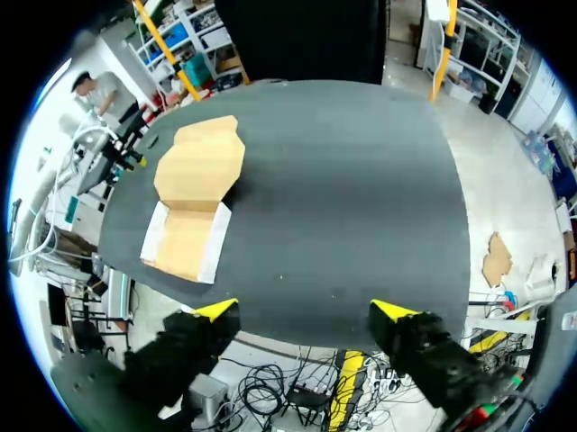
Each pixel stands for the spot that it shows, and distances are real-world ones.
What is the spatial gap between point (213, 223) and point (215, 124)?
0.694ft

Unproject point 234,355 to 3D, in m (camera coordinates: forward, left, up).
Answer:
(0.848, 0.377, -0.707)

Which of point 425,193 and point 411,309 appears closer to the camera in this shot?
point 411,309

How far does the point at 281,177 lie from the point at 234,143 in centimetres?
11.5

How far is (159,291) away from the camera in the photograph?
0.324m

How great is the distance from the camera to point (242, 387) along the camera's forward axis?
753 mm

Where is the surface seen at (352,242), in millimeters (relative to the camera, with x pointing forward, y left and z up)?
(298, -83, -19)

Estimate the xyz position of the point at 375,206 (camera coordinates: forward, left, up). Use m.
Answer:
(0.311, -0.129, 0.043)

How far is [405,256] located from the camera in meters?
0.276

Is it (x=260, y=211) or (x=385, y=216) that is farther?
(x=260, y=211)

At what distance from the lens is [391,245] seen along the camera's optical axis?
0.938ft

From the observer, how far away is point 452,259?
0.846ft

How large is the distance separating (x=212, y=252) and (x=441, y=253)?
1.330 feet

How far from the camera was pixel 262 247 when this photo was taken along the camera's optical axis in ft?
1.040

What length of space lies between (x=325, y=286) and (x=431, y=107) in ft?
1.963

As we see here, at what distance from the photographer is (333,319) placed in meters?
0.264

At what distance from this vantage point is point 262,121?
1.407ft

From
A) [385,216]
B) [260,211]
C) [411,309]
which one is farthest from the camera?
[260,211]

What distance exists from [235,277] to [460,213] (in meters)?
0.449

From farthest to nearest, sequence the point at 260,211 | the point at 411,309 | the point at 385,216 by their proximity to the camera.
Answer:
1. the point at 260,211
2. the point at 385,216
3. the point at 411,309

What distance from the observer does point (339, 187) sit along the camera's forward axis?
33.2 cm

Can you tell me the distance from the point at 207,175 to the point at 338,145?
272 millimetres

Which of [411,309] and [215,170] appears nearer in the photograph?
[411,309]
